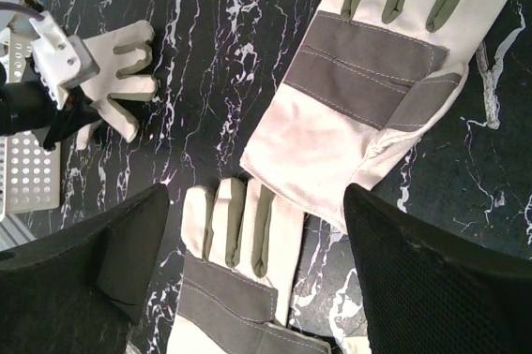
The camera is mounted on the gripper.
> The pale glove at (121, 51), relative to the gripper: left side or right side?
Left.
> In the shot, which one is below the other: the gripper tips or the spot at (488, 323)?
The spot at (488, 323).
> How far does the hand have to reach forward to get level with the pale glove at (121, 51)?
29.8 centimetres.
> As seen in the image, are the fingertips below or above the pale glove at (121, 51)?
Below.
